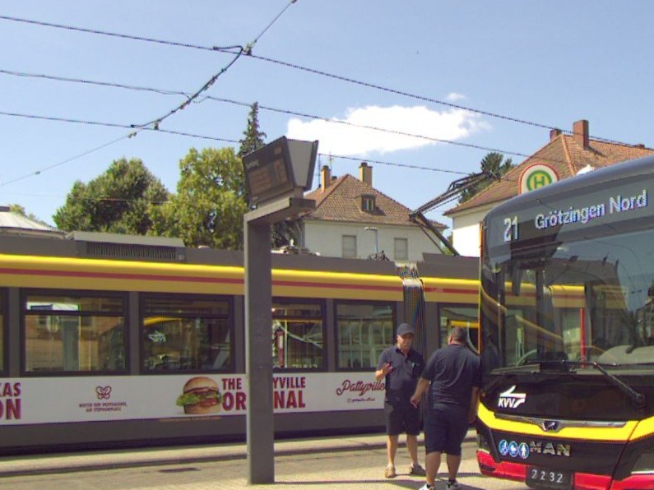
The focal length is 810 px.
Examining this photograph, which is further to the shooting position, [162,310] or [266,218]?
[162,310]

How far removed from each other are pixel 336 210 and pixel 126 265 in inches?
1834

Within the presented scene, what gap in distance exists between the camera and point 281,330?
1686 cm

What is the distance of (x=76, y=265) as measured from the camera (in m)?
12.4

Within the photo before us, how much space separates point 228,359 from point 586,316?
6.38 meters

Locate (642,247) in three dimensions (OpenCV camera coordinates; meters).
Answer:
(2.50, 0.02, 6.47)

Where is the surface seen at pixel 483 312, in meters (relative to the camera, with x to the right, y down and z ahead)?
(1.60, 0.66, 8.29)

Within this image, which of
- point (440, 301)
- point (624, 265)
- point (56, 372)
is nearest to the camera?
point (624, 265)

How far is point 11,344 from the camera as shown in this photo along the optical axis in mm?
11727

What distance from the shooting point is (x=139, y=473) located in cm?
1000

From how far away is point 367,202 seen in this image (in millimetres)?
61750

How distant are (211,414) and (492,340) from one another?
640 centimetres

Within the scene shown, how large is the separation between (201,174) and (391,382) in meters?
42.0

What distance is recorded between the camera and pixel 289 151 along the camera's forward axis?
811 cm

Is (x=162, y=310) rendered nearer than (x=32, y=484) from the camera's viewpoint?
No

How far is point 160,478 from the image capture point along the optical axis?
9542mm

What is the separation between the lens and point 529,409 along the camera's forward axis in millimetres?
7036

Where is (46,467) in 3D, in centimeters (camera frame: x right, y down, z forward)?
(-367, 279, 1034)

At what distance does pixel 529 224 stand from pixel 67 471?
650cm

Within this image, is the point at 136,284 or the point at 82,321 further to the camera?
the point at 82,321

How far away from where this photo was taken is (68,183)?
73.5 metres

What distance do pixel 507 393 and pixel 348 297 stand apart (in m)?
7.59

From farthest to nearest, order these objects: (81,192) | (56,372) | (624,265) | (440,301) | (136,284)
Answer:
(81,192), (440,301), (136,284), (56,372), (624,265)
